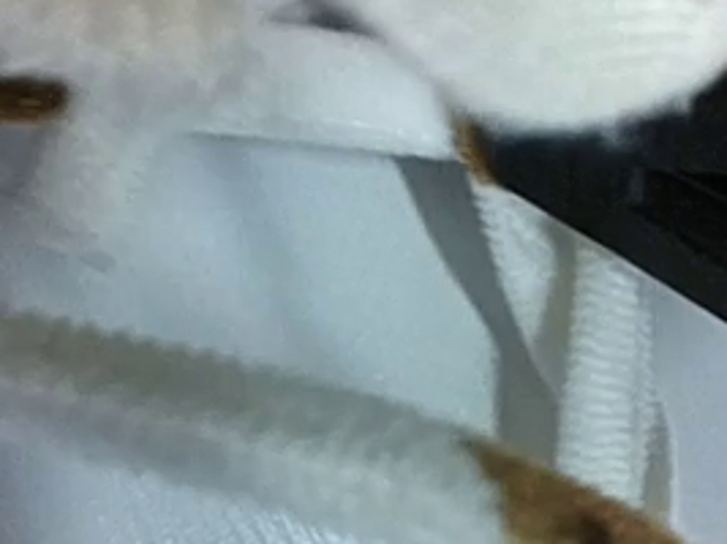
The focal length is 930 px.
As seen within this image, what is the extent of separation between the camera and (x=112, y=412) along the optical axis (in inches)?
3.73

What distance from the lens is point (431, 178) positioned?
0.363 feet

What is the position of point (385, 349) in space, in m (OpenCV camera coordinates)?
(0.002, 0.009, 0.106)

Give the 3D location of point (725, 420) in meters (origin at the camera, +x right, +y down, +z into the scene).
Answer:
(0.047, 0.019, 0.113)

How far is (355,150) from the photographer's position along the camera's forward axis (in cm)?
10.9

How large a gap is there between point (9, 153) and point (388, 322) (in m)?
0.05

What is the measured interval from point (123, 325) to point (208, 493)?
21 millimetres

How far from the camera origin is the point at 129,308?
10.1 cm

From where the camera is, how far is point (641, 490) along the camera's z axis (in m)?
0.11

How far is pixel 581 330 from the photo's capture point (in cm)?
10.6

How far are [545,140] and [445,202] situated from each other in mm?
24

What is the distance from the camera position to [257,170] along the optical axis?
107 mm

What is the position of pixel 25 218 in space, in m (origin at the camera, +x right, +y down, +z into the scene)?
(-0.038, -0.006, 0.100)

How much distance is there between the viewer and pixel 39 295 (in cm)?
9.9

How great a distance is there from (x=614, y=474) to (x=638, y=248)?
0.03 m

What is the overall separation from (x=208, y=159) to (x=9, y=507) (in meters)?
0.04

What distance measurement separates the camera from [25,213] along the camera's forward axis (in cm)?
10.0
